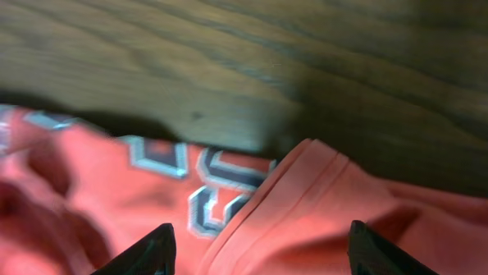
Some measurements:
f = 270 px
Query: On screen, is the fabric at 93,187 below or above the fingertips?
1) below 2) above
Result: 2)
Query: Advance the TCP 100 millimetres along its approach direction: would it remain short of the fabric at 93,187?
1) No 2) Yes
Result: 1)
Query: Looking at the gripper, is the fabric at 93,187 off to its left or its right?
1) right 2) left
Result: 2)
